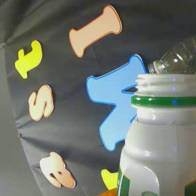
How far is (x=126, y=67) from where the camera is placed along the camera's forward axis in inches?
32.45

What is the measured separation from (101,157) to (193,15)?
0.762 meters

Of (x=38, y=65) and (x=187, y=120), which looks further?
(x=38, y=65)

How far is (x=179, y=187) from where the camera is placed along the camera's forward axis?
0.085m

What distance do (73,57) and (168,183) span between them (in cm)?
93.8

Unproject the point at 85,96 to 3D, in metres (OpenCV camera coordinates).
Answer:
(-0.056, -0.007, 0.945)

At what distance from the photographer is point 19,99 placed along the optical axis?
1.240 m

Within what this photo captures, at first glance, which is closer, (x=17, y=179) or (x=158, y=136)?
(x=158, y=136)

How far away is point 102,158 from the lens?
0.914m

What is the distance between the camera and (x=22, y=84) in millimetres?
1213

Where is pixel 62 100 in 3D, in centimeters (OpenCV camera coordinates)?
(-17.2, 1.4, 102.8)

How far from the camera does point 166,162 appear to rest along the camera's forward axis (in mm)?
88

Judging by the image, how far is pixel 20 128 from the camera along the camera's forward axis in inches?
49.68

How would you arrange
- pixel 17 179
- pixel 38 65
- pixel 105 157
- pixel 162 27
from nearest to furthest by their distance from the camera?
pixel 162 27 → pixel 105 157 → pixel 38 65 → pixel 17 179

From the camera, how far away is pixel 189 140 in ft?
0.294

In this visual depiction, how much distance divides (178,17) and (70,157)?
2.815 ft

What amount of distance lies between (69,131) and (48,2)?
72.5cm
